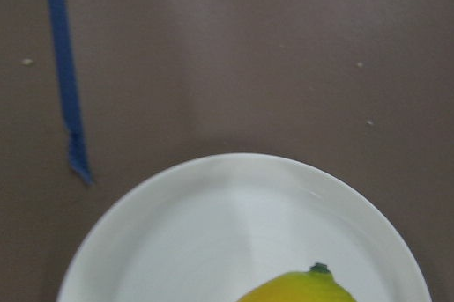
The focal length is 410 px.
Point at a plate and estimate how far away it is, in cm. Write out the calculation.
Position in the image: (146, 268)
Endpoints: (73, 258), (413, 258)
Span in the image = 413 - 73 = 340 px
Physical span: about 18.4 cm
Depth = focal length * physical span / span in the image = 410 * 18.4 / 340 = 22.2 cm
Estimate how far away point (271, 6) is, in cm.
25.3
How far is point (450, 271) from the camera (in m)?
0.240
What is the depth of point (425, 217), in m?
0.243
